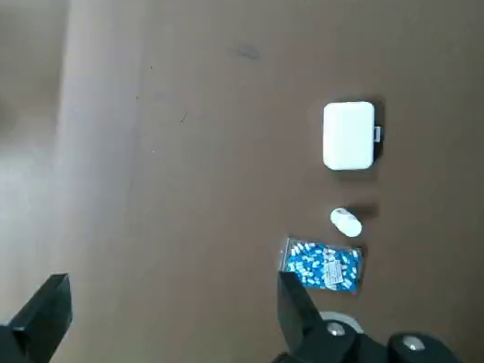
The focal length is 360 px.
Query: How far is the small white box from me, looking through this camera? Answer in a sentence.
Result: Measured from the camera, the small white box is 56.1 cm away.
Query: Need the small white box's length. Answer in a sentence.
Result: The estimated length of the small white box is 10.7 cm.
